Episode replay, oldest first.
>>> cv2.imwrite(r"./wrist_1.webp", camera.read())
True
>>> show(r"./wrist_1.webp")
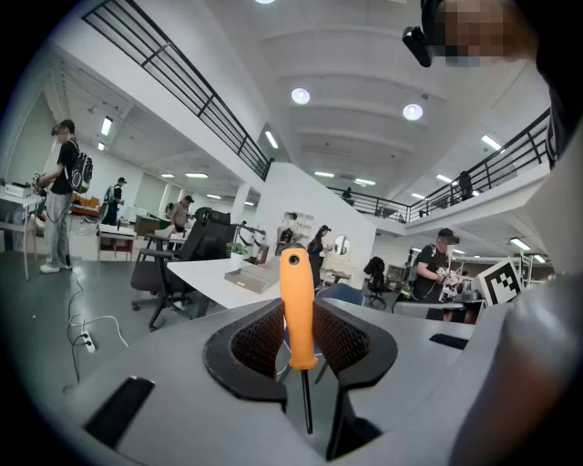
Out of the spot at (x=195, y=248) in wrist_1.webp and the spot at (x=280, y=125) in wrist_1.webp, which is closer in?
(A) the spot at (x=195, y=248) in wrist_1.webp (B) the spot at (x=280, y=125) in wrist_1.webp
A
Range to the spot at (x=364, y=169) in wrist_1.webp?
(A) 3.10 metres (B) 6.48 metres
B
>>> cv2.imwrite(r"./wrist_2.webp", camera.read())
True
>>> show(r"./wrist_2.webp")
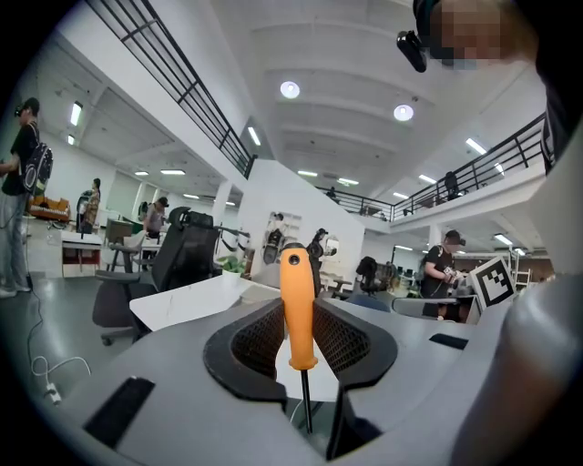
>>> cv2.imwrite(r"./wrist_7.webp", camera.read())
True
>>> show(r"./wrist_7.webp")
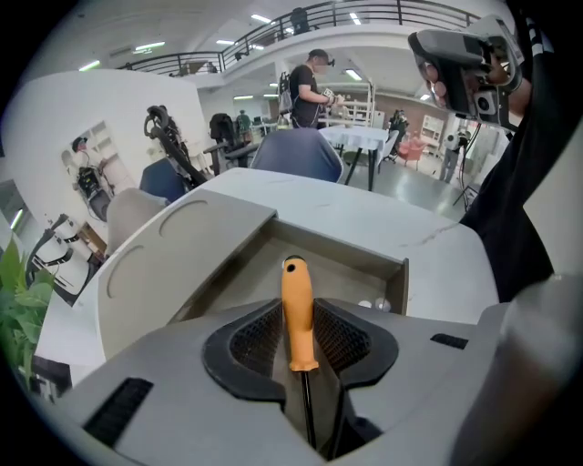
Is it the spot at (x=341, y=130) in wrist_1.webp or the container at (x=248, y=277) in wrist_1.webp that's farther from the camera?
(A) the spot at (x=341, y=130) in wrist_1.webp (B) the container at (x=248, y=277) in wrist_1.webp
A
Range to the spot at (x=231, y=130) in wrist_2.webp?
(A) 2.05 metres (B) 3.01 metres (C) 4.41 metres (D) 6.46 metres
B
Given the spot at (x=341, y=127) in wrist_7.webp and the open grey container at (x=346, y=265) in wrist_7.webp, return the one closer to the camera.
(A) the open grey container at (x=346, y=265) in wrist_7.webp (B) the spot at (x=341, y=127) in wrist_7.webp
A
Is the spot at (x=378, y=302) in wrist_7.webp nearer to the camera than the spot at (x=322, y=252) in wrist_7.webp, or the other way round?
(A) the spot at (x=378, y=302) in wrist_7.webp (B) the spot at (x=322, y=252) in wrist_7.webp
A
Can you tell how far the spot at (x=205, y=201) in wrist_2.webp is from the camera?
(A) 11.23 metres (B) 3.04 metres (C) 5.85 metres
C
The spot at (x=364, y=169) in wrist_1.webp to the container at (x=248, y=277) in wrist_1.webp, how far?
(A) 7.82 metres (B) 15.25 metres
A
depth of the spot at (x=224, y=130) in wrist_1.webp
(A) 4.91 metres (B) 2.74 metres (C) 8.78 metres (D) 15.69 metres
B
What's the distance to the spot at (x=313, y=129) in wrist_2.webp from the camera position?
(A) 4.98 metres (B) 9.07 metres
A
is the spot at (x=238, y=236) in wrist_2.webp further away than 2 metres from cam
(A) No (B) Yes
B
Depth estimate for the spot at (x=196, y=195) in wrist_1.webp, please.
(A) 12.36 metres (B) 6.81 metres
B
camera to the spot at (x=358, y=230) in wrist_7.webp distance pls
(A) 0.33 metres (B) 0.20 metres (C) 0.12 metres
B
